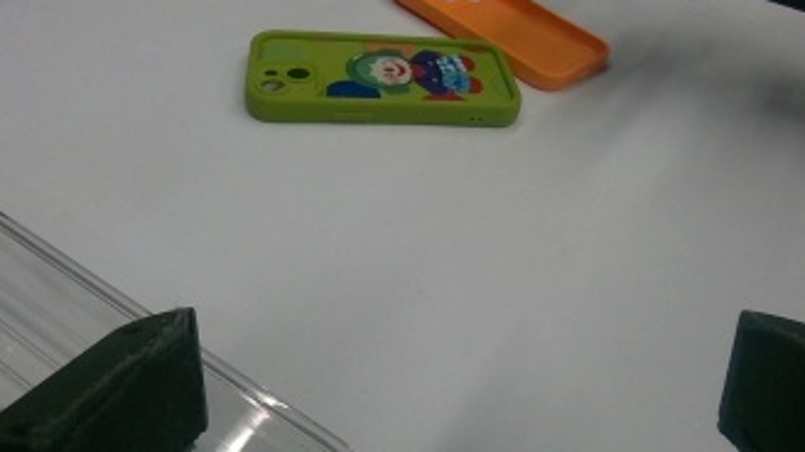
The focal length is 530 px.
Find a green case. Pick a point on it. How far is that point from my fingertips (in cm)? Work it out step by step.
Where the fingertips would meet: at (460, 327), depth: about 11.4 cm
Green case: at (325, 77), depth: about 29.0 cm
Forward = object depth - fingertip depth = 29.0 - 11.4 = 17.6 cm
Right of the fingertips: about -5.8 cm
Down from the fingertips: about -12.5 cm
Distance = sqrt(forward^2 + right^2 + down^2) = sqrt(17.6^2 + (-5.8)^2 + (-12.5)^2) = 22.4 cm
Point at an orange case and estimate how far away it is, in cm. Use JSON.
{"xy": [558, 52], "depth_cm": 35.7}
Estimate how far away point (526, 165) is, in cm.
28.1
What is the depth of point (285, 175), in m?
0.254
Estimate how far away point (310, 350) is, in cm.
19.9
